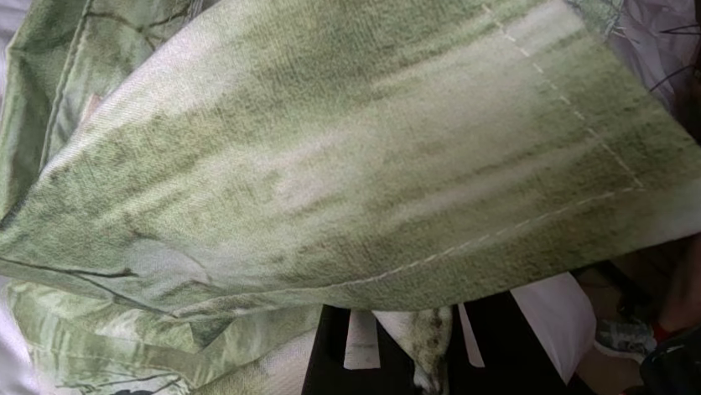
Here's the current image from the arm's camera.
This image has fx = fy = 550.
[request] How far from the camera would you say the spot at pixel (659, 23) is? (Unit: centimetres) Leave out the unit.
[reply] 149
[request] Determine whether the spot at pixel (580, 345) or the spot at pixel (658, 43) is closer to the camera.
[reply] spot at pixel (580, 345)
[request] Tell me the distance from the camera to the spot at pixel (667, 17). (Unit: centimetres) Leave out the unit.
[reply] 157
